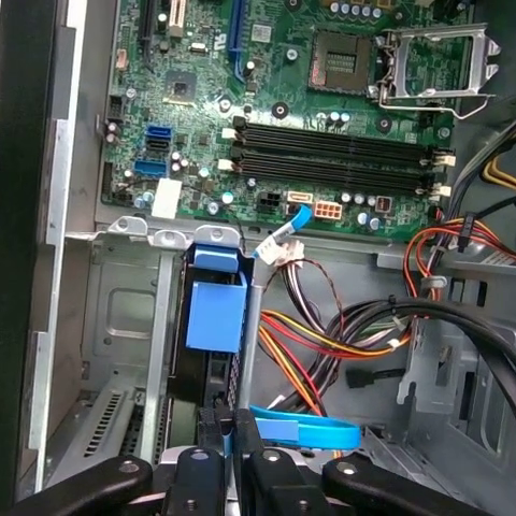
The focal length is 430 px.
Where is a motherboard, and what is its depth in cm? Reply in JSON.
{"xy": [244, 101], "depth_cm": 29.8}
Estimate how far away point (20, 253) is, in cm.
14.6
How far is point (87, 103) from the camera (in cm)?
24.6
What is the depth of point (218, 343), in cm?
16.5
